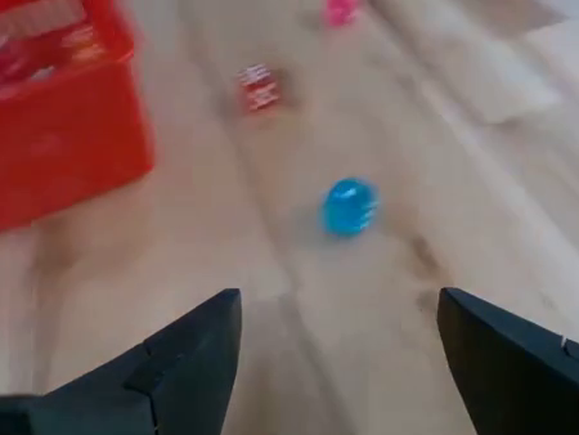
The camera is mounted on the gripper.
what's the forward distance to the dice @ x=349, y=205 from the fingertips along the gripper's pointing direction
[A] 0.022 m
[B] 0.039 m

B

